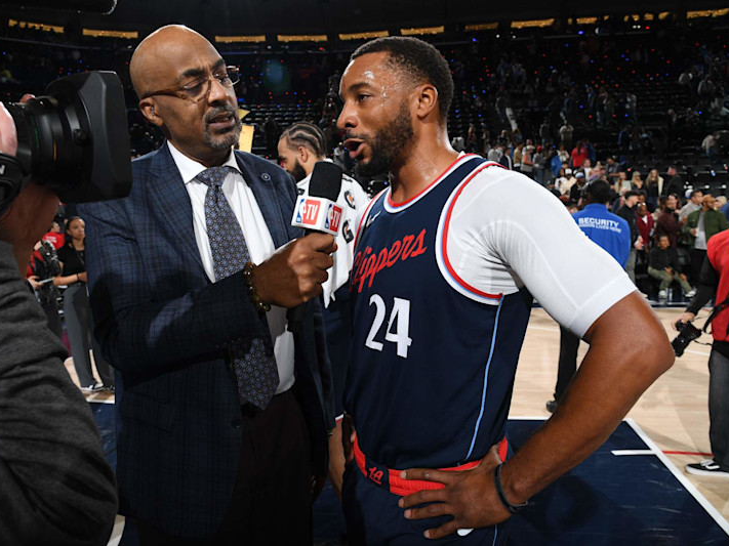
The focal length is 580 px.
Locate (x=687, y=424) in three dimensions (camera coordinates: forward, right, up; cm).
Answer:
(457, 252, -118)

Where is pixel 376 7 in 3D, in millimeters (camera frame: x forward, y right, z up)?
(24825, 526, 11436)

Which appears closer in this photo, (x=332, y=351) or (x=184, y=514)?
(x=184, y=514)

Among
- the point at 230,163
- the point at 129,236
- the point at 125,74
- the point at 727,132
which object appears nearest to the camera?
the point at 129,236

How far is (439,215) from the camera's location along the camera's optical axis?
4.62 feet

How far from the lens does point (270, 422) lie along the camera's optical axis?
161cm

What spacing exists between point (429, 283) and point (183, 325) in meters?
0.58

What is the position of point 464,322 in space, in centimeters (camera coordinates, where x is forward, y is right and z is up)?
(134, 23, -11)

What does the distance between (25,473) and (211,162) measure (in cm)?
123

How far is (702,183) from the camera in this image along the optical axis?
1301 cm

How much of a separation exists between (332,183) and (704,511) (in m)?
3.05

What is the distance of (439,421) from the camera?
4.51 ft

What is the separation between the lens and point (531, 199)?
4.14 feet

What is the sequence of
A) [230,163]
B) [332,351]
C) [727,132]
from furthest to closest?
[727,132], [332,351], [230,163]

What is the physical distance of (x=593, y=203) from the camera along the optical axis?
5.35 m

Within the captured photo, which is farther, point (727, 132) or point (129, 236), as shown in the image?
point (727, 132)

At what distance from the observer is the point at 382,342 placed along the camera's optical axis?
145 cm

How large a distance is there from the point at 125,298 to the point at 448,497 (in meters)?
0.91

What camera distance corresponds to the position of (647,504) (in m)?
3.26

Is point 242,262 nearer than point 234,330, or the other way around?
point 234,330

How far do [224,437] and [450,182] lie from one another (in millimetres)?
866

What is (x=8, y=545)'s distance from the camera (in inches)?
25.4

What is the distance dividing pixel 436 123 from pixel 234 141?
60 cm
